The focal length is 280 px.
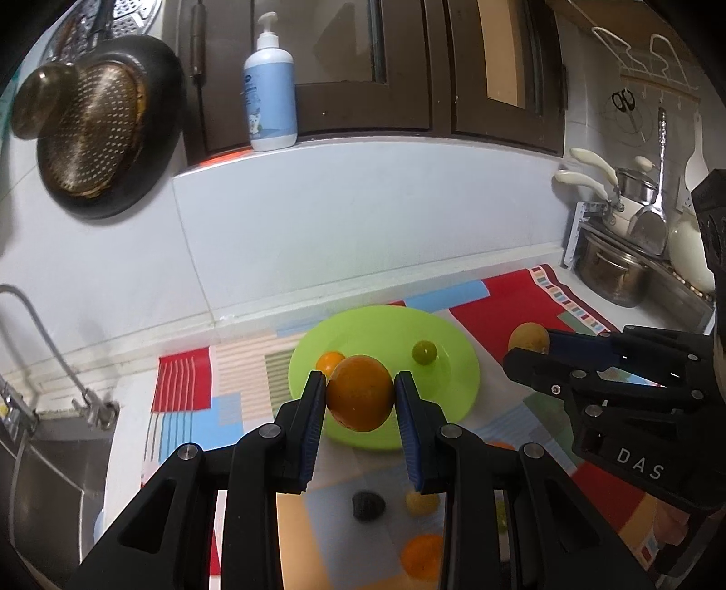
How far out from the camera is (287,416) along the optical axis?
3.58 inches

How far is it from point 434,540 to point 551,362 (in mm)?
149

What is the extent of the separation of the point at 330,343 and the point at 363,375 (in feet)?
0.794

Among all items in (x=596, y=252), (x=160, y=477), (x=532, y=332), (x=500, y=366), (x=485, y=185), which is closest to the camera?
(x=160, y=477)

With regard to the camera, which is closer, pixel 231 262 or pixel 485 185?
pixel 231 262

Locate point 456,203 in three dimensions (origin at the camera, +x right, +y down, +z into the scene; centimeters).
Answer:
(14.6, -15.8, 38.1)

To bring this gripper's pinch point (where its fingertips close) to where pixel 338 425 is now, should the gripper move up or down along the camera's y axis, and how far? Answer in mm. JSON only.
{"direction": "down", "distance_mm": 78}

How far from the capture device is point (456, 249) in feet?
1.404

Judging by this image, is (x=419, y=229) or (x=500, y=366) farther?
(x=419, y=229)

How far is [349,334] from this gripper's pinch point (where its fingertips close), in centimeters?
23.5

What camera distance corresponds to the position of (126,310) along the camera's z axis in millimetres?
292

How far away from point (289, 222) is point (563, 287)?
0.514 meters

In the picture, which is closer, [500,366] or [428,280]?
[500,366]

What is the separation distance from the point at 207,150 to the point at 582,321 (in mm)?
640

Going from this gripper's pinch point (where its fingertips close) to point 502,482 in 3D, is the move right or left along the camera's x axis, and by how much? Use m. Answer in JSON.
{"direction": "right", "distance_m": 0.041}

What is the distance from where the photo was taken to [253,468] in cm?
6.0

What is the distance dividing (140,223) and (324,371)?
0.941 feet

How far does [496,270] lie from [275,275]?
37.5 cm

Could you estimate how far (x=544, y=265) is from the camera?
48.5cm

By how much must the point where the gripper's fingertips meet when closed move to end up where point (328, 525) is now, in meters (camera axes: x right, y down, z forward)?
(-0.026, 0.147, 0.050)

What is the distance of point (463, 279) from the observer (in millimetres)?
443

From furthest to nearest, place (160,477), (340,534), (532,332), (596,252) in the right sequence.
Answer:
(596,252) > (340,534) > (532,332) > (160,477)

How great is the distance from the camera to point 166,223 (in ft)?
0.859

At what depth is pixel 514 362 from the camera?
4.87 inches

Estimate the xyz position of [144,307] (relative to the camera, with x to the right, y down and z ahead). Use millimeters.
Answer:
(-299, 0, 302)

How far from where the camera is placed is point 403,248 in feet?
1.295

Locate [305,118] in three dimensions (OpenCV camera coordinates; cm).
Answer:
(-7.3, -25.7, 30.9)
